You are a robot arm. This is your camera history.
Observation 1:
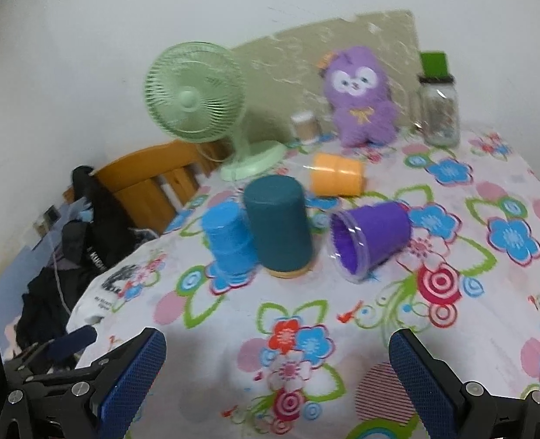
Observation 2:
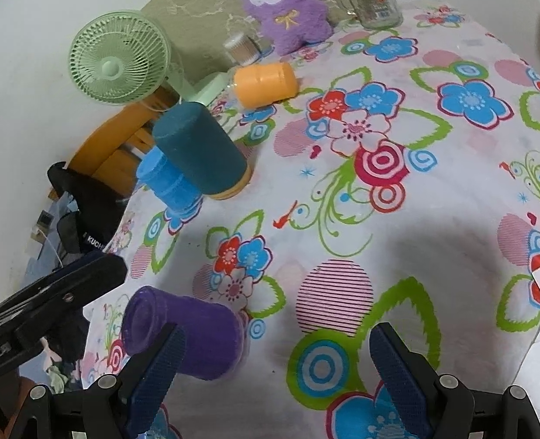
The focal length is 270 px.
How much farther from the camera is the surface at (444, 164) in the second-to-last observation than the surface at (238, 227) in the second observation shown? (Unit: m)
0.115
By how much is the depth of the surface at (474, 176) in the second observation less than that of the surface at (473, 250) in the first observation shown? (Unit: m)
0.076
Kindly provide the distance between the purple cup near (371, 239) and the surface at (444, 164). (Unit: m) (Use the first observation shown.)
0.278
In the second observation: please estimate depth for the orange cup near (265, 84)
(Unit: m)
0.326
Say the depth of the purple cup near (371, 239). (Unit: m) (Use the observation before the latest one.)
0.237
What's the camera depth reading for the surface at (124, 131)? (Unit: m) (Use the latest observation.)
0.739
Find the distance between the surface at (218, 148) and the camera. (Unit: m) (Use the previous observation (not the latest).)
0.737
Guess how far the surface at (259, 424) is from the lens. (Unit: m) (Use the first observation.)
0.177
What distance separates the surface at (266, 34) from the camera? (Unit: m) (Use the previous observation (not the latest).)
0.523
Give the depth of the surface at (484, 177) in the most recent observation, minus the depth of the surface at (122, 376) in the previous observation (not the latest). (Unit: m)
0.087
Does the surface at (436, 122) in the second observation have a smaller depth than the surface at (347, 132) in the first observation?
yes
